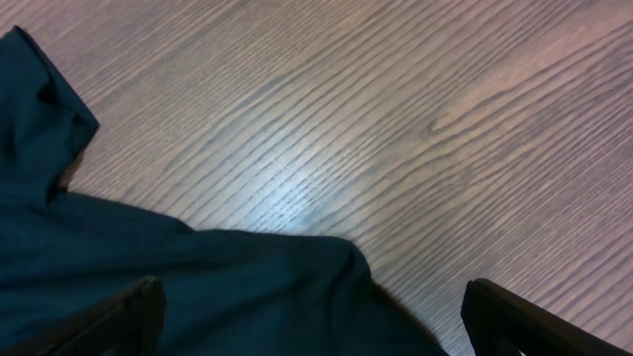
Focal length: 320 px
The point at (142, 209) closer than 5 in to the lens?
No.

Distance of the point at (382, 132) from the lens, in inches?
11 in, roughly.

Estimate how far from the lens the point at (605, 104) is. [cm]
Roughly 27 cm from the viewpoint.

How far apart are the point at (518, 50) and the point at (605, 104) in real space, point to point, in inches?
Roughly 3 in in a straight line.

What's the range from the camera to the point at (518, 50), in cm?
I'd estimate 29 cm.

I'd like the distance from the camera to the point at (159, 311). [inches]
About 4 in.

